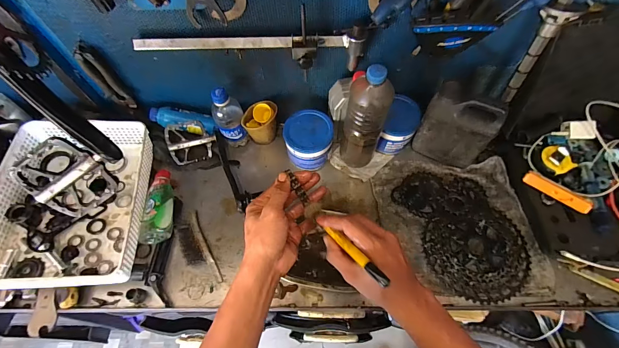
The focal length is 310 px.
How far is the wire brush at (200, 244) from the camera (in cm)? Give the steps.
Edge pixels: (190, 211), (218, 283)
Real size parallel to the image plane ≈ 15.6 cm
Size in the image = √((218 - 190)² + (283 - 211)²) = 77 px
Depth = focal length · real size / size in the image = 310 · 15.6 / 77 = 62.8 cm
